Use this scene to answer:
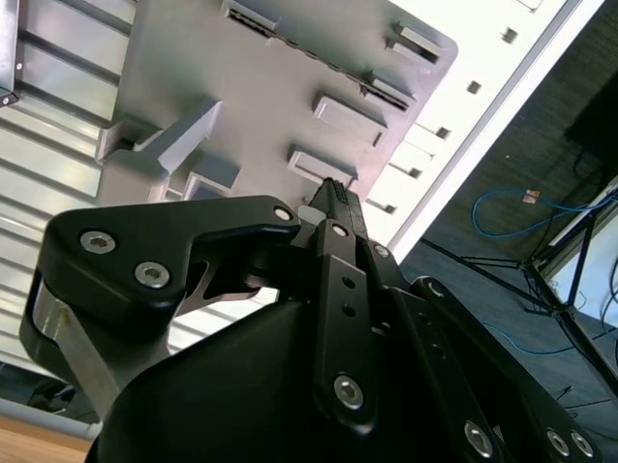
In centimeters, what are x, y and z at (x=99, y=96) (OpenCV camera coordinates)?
(-16.8, -10.9, 30.4)

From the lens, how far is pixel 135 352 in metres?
0.07

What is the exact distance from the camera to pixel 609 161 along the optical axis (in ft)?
3.76

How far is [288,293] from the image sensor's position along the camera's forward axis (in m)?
0.12

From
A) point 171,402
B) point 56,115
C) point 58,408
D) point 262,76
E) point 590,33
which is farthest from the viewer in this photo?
point 58,408

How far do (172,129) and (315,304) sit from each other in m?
0.18

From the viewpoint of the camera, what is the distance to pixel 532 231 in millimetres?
1294

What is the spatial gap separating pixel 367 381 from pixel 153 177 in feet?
0.49

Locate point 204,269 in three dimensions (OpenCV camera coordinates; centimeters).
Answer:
(-2.8, 1.0, 10.4)

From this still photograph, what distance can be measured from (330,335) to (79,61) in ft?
1.05

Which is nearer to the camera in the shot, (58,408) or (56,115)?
(56,115)

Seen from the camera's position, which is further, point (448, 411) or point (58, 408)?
point (58, 408)

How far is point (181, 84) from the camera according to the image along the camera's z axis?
11.44 inches

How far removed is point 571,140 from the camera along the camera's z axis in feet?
3.68

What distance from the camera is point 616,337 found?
1.52 m

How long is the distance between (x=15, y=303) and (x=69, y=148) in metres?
0.22

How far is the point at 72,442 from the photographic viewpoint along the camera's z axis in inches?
32.01

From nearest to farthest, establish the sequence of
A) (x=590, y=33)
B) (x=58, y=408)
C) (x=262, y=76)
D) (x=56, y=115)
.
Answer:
(x=262, y=76) < (x=56, y=115) < (x=590, y=33) < (x=58, y=408)

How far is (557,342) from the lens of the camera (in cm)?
158.0

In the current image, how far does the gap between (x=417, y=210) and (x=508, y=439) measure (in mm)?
274

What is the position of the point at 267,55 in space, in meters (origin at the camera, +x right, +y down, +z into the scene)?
(-0.030, -0.128, 0.277)

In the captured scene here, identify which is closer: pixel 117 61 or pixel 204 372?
pixel 204 372

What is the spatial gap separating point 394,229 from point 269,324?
0.29 metres
